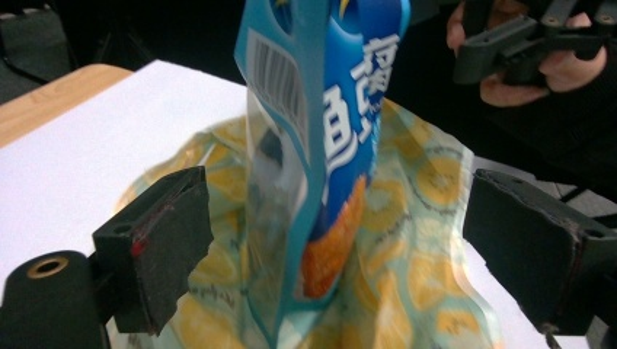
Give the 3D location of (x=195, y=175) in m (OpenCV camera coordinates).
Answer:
(-0.032, 0.000, 0.088)

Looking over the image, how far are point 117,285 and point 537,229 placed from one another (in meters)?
0.091

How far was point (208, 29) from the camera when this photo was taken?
1.365 metres

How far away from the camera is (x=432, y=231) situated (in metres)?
0.237

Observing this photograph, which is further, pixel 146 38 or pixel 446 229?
pixel 146 38

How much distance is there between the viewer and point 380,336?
0.137 metres

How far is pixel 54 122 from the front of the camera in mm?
312

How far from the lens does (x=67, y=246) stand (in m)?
0.223

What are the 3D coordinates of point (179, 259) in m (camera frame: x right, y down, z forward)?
(-0.032, 0.021, 0.078)

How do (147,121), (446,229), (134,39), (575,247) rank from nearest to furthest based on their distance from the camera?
(575,247) < (446,229) < (147,121) < (134,39)

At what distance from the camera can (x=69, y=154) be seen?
11.25 inches

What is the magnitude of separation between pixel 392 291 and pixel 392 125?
155mm

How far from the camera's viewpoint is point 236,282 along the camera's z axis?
20.8 cm

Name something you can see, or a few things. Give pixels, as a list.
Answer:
- bag (320,146)

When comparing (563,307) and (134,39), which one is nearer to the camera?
(563,307)

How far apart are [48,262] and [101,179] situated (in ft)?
0.816

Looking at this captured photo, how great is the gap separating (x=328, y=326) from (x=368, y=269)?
0.040m

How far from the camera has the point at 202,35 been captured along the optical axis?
1386mm
